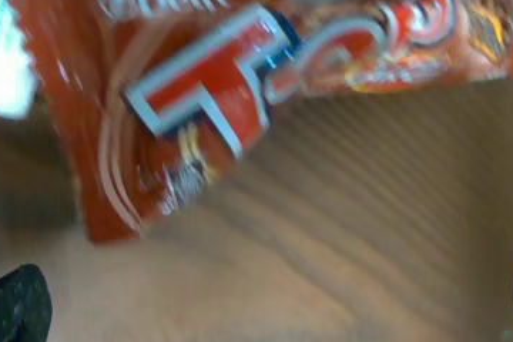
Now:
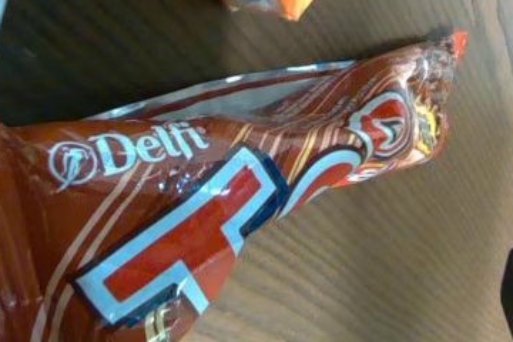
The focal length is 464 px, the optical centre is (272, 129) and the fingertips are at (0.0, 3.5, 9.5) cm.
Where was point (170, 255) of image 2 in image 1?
[193, 79]
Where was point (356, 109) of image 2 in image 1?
out of view
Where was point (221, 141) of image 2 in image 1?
[241, 2]
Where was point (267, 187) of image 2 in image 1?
[279, 38]
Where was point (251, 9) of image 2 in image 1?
out of view
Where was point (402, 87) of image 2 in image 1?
out of view
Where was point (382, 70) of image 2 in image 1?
out of view
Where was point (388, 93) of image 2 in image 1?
out of view
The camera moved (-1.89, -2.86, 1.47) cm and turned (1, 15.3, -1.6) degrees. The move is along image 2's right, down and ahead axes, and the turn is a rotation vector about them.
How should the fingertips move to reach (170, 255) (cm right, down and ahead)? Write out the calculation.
Match in image 1: (193, 79)
Lens distortion: small
With the camera's turn undone = (193, 79) rotated by (-1, -15.3, 1.6) degrees = (58, 79)
Shift in y = 79 − 255 = -176 px
Pixels from centre = 79 − 129 = -50 px
Depth = (focal length × move down − pixels from centre × move ahead) / shift = (464 × (-2.86) − (-50) × 1.47) / (-176) = (-1327.04 − (-73.5)) / (-176) = -1253.54 / (-176) = 7.1 cm
Right of the camera = (x − centre x) × depth / focal length = (170 − 272) × 7.1 / 464 = -1.6 cm
Down from the camera = (y − centre y) × depth / focal length = (255 − 129) × 7.1 / 464 = 1.9 cm
From the fingertips = (right, down, depth) − fingertips = (-1.6, 1.9, 7.1) − (0.0, 3.5, 9.5) = (-1.6, -1.6, -2.4) cm
Between the fingers? no
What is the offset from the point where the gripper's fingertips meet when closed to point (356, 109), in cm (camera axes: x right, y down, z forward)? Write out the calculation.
Match in image 1: out of view, so can't triangulate
Depth by eye ≈ 11.6 cm
Right of the camera = (x − centre x) × depth / focal length = (356 − 272) × 11.6 / 464 = 2.1 cm
Down from the camera = (y − centre y) × depth / focal length = (109 − 129) × 11.6 / 464 = -0.5 cm
From the fingertips = (right, down, depth) − fingertips = (2.1, -0.5, 11.6) − (0.0, 3.5, 9.5) = (2.1, -4.0, 2.1) cm
Between the fingers? no
